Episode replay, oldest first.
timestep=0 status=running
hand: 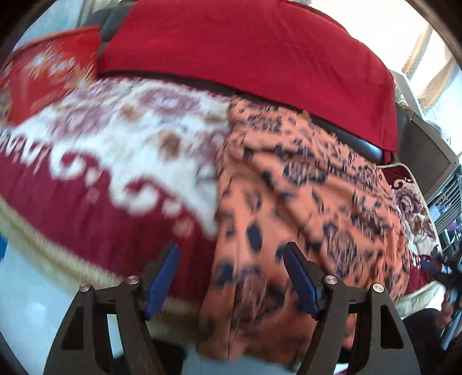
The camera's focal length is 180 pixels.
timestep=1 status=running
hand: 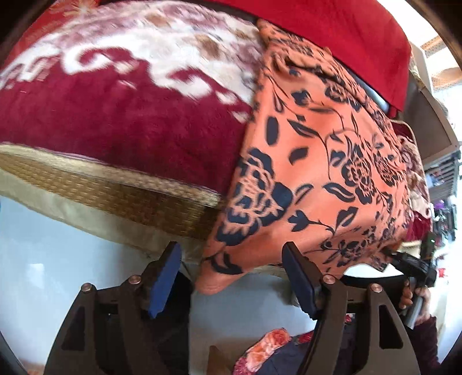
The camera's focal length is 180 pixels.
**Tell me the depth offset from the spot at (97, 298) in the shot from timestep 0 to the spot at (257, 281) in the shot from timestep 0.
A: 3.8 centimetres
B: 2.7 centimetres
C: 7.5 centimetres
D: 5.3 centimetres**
C

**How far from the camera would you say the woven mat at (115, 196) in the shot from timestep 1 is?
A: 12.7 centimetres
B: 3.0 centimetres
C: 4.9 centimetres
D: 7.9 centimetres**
A

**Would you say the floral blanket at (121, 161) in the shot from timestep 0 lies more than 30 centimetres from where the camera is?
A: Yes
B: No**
B

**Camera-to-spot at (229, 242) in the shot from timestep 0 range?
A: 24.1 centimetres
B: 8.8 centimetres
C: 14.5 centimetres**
C

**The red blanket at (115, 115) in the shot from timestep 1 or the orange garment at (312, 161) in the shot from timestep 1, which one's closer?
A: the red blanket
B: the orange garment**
A

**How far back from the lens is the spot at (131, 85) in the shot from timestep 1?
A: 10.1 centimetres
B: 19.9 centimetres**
A

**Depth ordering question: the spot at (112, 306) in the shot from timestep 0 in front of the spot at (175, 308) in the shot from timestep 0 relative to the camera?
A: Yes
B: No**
A

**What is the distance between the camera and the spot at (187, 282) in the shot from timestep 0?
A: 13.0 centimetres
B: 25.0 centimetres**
A

